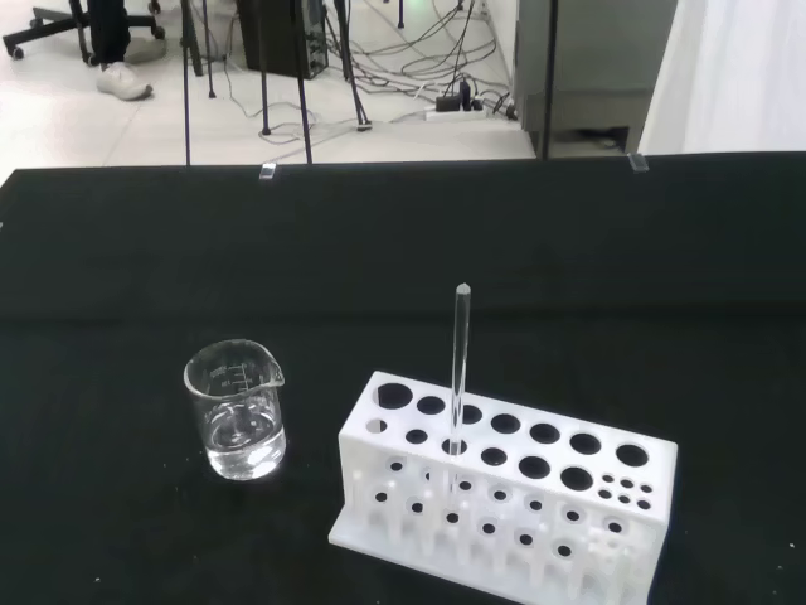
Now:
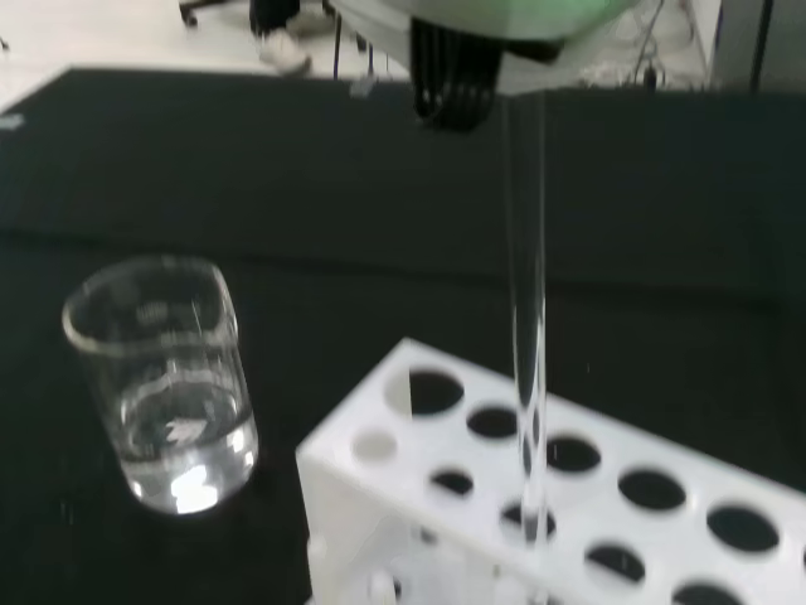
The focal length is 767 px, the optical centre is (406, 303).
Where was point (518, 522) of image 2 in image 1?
[447, 448]
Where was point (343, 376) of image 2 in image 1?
[321, 391]
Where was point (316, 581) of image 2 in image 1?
[357, 493]
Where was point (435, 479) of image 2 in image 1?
[408, 436]
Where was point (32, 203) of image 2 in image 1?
[50, 296]
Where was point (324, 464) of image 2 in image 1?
[354, 437]
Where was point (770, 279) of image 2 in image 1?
[557, 297]
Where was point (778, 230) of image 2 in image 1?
[561, 263]
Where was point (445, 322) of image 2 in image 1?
[374, 348]
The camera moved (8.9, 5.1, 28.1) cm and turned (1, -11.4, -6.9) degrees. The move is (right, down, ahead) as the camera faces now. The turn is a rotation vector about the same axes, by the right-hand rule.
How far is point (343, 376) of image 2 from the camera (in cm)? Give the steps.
In image 1: (321, 391)
Lens distortion: small
With the camera's turn undone = (321, 391) rotated by (-1, 11.4, 6.9) degrees = (463, 403)
Parallax in x = 463 - 343 = 120 px
Pixels from centre = 463 - 406 = 57 px
Depth = (focal length · move right - pixels from centre · move ahead) / parallax = (767 · 8.9 - 57 · 28.1) / 120 = (6826.3 - 1601.7) / 120 = 5224.6 / 120 = 43.5 cm
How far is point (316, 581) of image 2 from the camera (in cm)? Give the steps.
In image 1: (357, 493)
Lens distortion: small
With the camera's turn undone = (357, 493) rotated by (-1, 11.4, 6.9) degrees = (486, 510)
Parallax in x = 486 - 316 = 170 px
Pixels from centre = 486 - 406 = 80 px
Depth = (focal length · move right - pixels from centre · move ahead) / parallax = (767 · 8.9 - 80 · 28.1) / 170 = (6826.3 - 2248) / 170 = 4578.3 / 170 = 26.9 cm
